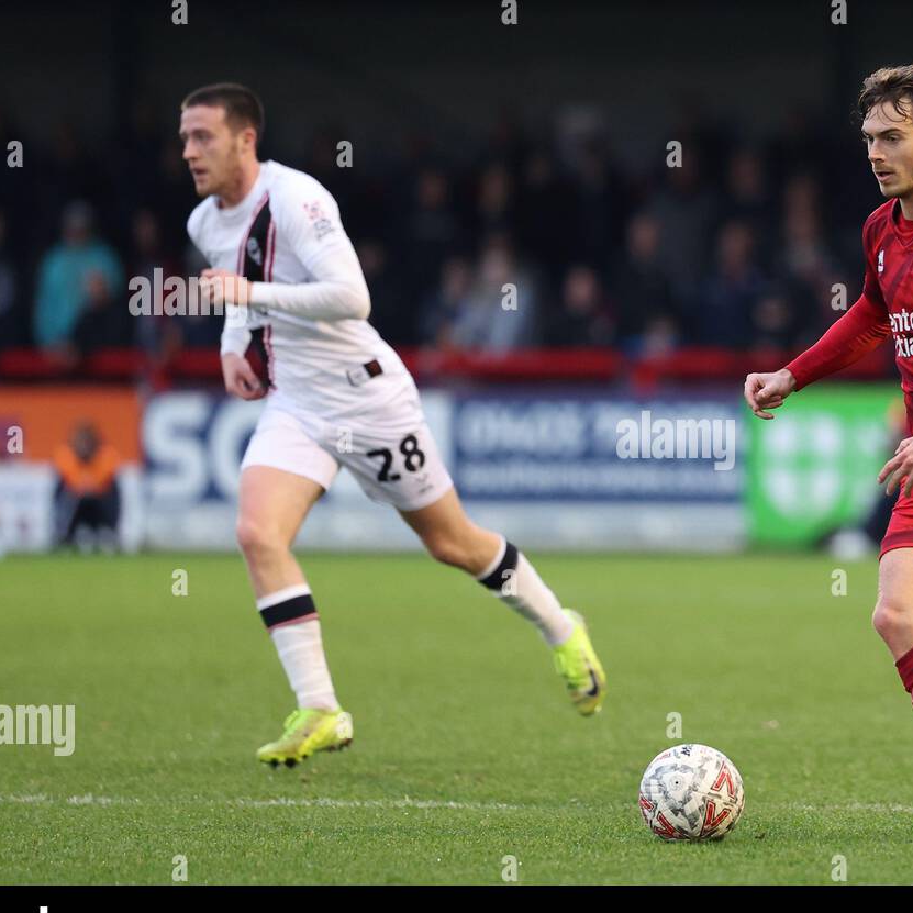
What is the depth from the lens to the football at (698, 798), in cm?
546.9
